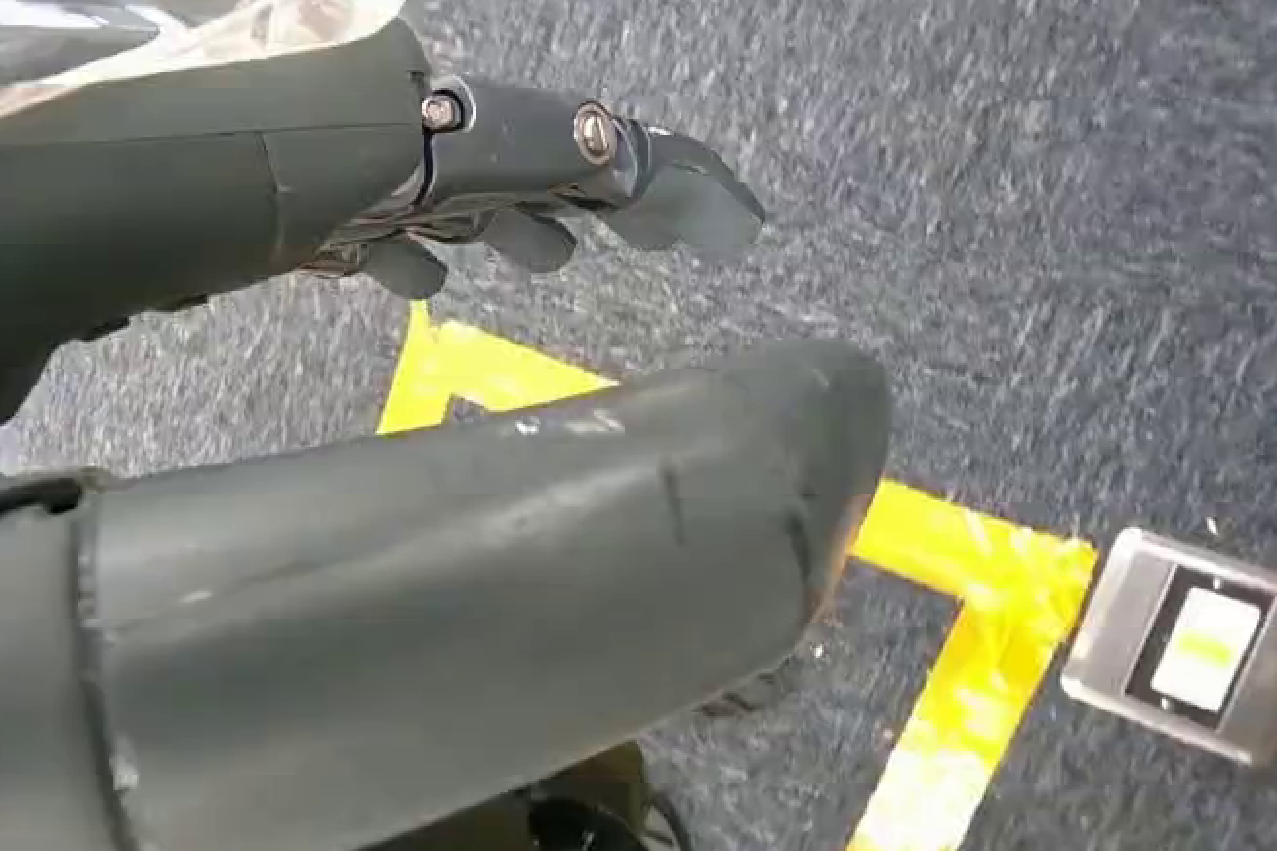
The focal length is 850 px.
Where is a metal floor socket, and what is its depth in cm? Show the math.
Position in the image: (1205, 631)
Edge pixels: (1168, 733), (1233, 559)
Span in pixels = sqrt((1233 - 1168)^2 + (733 - 559)^2) = 186 px
True span: about 12.3 cm
Depth = focal length * true span / span in pixels = 850 * 12.3 / 186 = 56.2 cm
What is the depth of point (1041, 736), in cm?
59.0
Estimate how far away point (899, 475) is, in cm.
63.0
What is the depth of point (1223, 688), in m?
0.548
